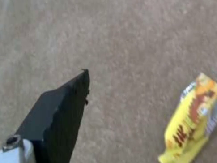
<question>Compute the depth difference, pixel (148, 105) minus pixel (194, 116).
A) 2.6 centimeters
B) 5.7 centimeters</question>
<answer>B)</answer>
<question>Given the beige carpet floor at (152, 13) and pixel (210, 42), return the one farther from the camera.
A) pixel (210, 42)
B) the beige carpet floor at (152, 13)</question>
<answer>B)</answer>
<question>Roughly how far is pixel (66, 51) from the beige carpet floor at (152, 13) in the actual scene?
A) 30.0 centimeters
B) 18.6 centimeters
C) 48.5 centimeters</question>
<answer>B)</answer>
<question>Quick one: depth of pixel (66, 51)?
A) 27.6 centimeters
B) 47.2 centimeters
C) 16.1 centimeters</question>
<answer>B)</answer>
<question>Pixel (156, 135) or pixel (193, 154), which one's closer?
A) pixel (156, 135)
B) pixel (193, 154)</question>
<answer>B)</answer>
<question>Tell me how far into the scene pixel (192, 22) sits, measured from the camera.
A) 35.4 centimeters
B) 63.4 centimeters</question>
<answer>A)</answer>
